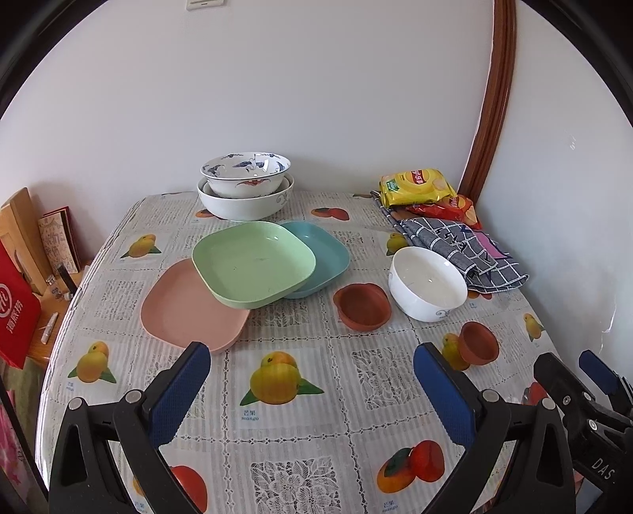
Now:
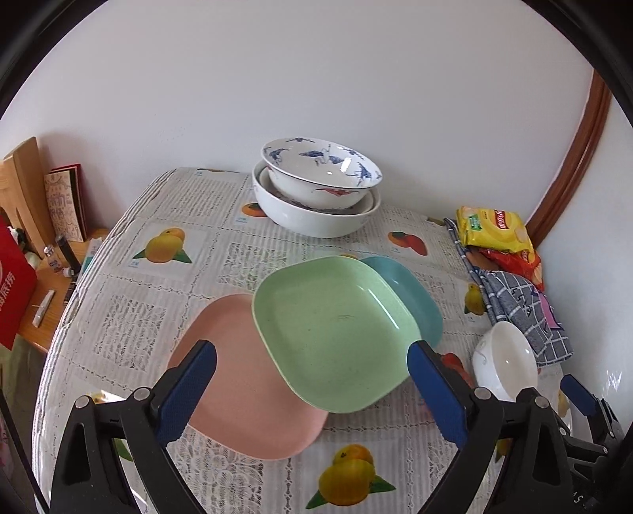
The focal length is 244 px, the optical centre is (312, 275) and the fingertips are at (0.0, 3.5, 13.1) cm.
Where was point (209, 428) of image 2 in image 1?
[170, 339]
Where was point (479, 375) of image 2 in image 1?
[394, 293]
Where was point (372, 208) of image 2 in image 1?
[286, 189]
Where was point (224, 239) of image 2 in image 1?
[183, 235]
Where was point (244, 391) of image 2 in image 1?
[195, 317]
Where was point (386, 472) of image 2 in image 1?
[312, 375]
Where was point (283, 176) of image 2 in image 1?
[216, 181]
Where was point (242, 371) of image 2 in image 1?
[194, 306]
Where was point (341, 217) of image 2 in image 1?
[259, 199]
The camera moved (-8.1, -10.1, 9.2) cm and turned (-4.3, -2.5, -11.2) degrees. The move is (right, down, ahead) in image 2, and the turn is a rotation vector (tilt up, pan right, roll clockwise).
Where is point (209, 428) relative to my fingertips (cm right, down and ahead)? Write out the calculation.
In image 1: (170, 339)
Lens distortion: too large to triangulate
Depth ≈ 15.7 cm
Right of the camera ≈ -8.4 cm
Down from the camera ≈ 12.4 cm
From the fingertips = (right, down, depth) - fingertips = (-8.4, 12.4, 15.7) - (0.0, 3.5, 13.1) = (-8.4, 8.9, 2.6) cm
Would closing now pinch that exact spot? no
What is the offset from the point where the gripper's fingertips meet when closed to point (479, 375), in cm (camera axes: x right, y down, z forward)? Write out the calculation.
In image 1: (394, 293)
Lens distortion: too large to triangulate
Depth ≈ 22.2 cm
Right of the camera ≈ 19.9 cm
Down from the camera ≈ 12.0 cm
From the fingertips = (right, down, depth) - fingertips = (19.9, 12.0, 22.2) - (0.0, 3.5, 13.1) = (19.9, 8.5, 9.1) cm
Would closing now pinch that exact spot? no
